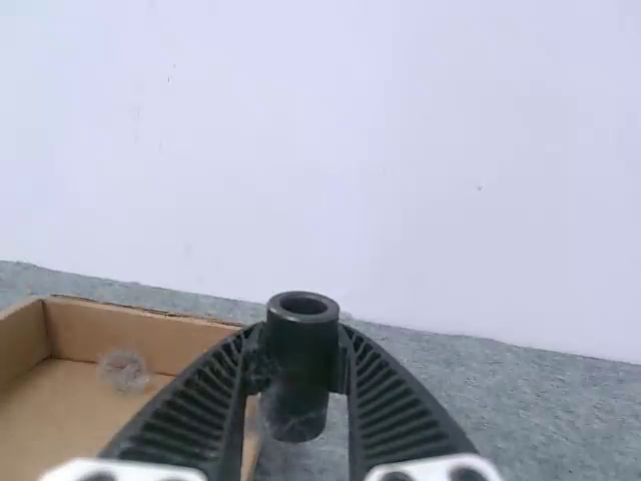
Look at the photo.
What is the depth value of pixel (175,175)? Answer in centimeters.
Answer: 50.0
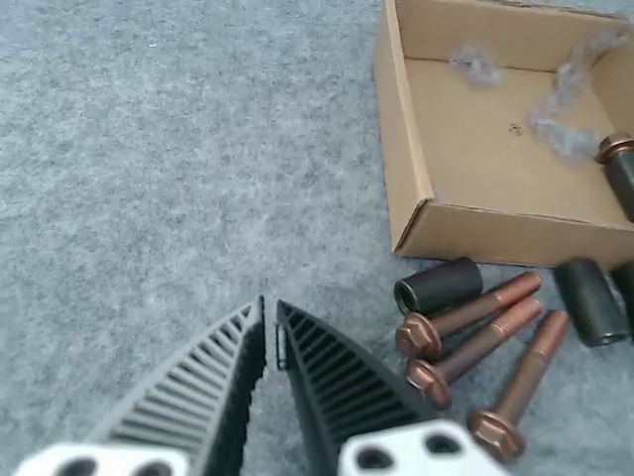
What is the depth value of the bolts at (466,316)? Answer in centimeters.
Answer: 16.6
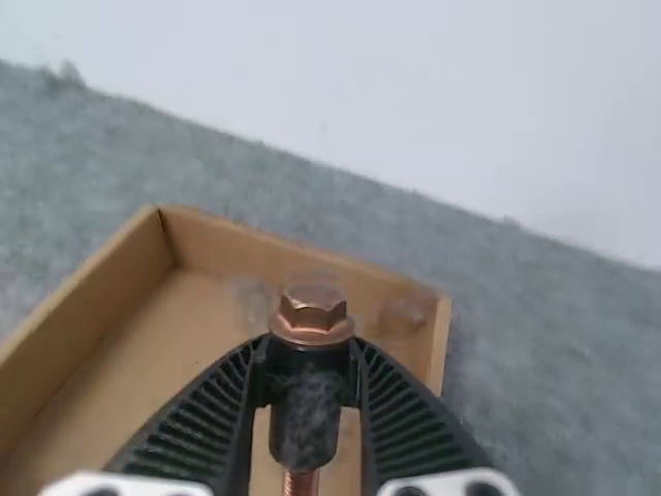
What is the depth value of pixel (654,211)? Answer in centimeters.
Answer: 33.5
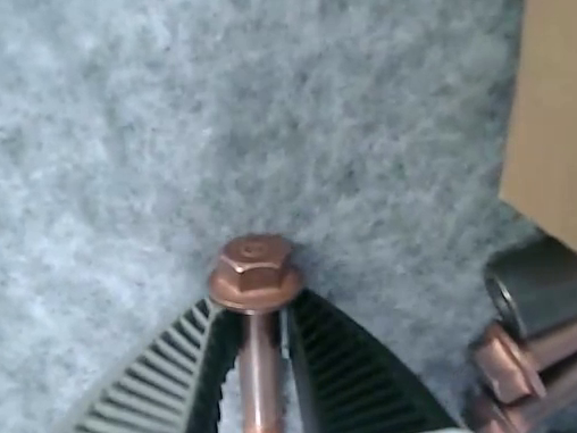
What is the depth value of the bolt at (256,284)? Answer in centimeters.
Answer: 10.7
